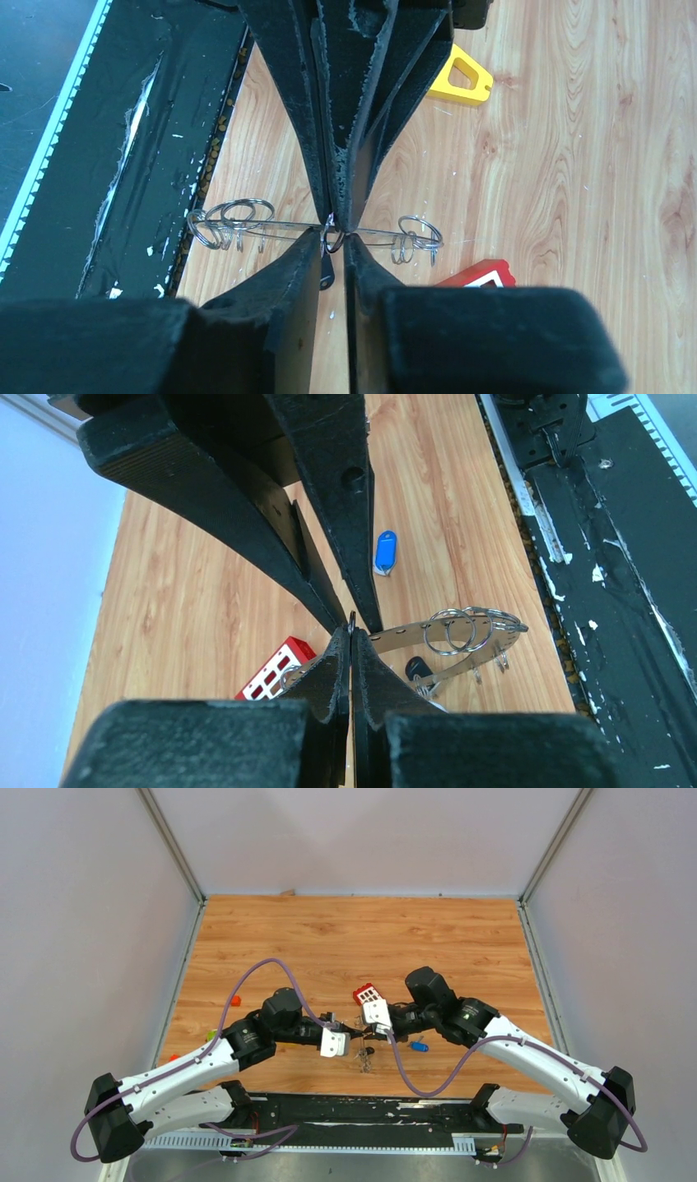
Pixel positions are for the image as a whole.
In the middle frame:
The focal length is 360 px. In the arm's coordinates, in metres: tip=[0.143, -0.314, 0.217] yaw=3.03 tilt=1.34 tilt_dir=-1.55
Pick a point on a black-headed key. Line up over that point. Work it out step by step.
Black-headed key: at (416, 668)
Spot straight below the gripper: (466, 695)
Gap right in the picture ≈ -0.042 m
Gap up in the picture ≈ 0.027 m
Picture right, in the arm's axes = (cos(yaw), sin(yaw)) = (cos(3.03), sin(3.03)) = (-0.994, 0.111)
Picture up, in the arm's axes = (-sin(yaw), cos(yaw)) = (-0.111, -0.994)
Move = gap right × picture right + gap up × picture up = -0.042 × (-0.994, 0.111) + 0.027 × (-0.111, -0.994) = (0.039, -0.032) m
New position = tip + move = (0.143, -0.314) + (0.039, -0.032) = (0.182, -0.346) m
Distance to move = √(0.039² + (-0.032)²) = 0.050 m
Already lined up (within 0.02 m)? 0.050 ≥ 0.02, so no
